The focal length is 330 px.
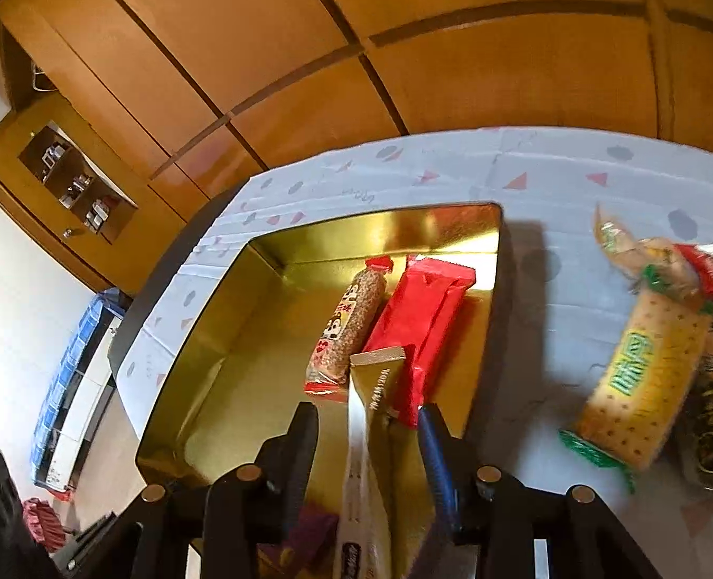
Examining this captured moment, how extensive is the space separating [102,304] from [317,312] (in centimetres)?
204.3

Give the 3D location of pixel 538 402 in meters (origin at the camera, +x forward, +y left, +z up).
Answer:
(0.155, -0.103, -0.062)

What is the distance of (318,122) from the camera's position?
0.53 meters

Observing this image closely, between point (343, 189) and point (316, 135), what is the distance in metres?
0.22

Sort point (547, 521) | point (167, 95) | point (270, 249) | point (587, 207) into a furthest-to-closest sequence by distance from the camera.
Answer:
1. point (167, 95)
2. point (270, 249)
3. point (587, 207)
4. point (547, 521)

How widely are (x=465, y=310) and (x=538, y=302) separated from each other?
0.05 metres

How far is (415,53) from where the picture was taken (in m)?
0.34

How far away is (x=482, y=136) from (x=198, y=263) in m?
0.51

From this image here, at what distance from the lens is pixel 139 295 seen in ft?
2.28

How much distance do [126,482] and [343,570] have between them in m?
1.72

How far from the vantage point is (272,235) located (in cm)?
33.3

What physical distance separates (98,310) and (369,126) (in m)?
1.99

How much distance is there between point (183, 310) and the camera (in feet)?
1.55

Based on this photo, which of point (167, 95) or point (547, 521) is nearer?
point (547, 521)

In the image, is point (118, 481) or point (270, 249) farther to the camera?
point (118, 481)

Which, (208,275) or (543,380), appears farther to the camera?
(208,275)

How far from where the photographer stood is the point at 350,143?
537 millimetres

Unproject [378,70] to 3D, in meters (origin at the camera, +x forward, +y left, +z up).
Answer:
(0.389, -0.028, 0.315)

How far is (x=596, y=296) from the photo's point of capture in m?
0.17

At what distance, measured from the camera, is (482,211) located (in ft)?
0.66

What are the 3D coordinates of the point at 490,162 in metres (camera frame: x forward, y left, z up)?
(0.306, -0.139, 0.138)

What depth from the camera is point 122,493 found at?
1.09 meters

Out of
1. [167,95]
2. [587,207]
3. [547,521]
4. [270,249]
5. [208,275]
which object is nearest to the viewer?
[547,521]
